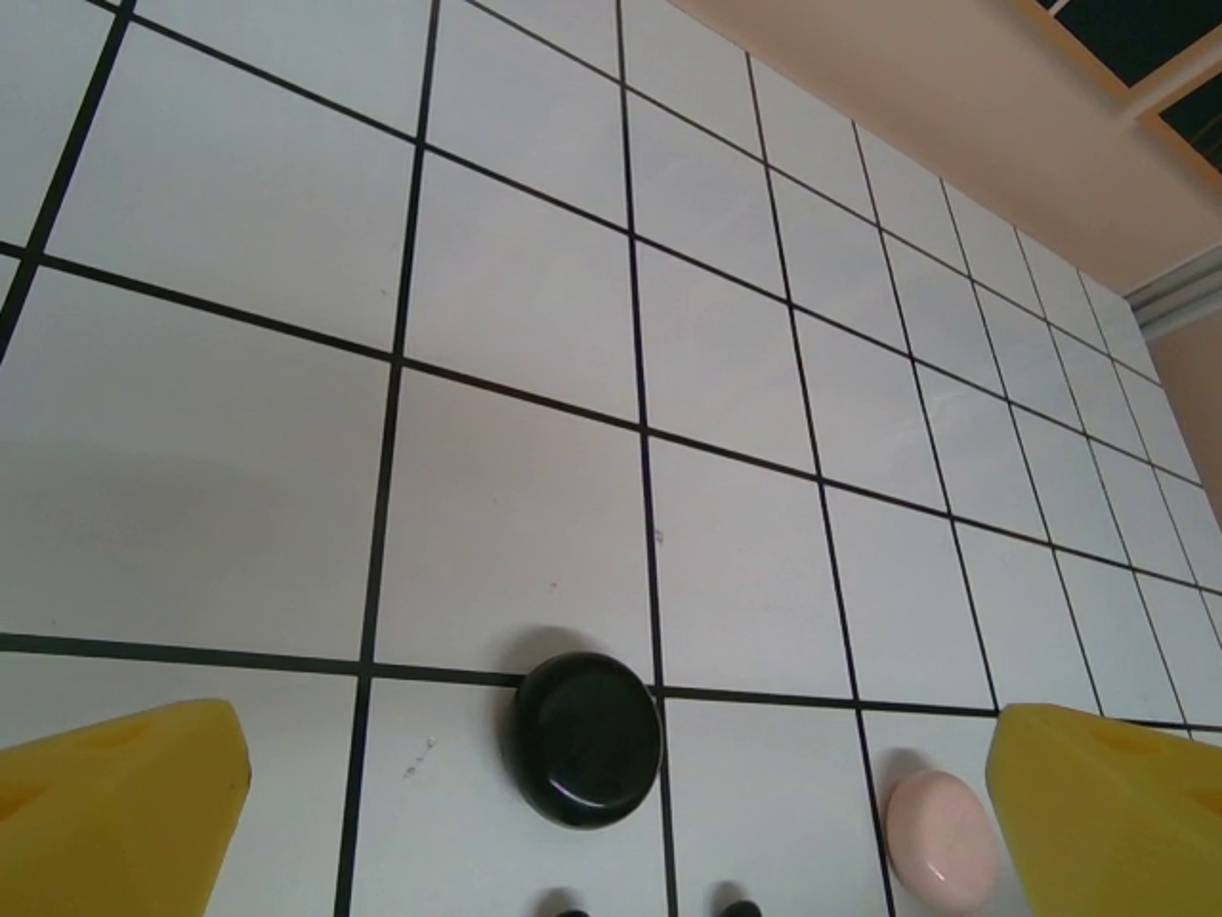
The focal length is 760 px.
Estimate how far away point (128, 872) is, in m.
0.07
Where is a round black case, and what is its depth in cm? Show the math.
Pixel: (585, 738)
Edges: (584, 652), (584, 828)
Size in pixels = 828 - 652 = 176 px
Physical size ≈ 4.8 cm
Depth = focal length * physical size / size in pixels = 760 * 4.8 / 176 = 20.7 cm
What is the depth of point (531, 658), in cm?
23.4
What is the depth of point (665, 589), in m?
0.27
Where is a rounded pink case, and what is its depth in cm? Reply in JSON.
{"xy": [934, 835], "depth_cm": 27.5}
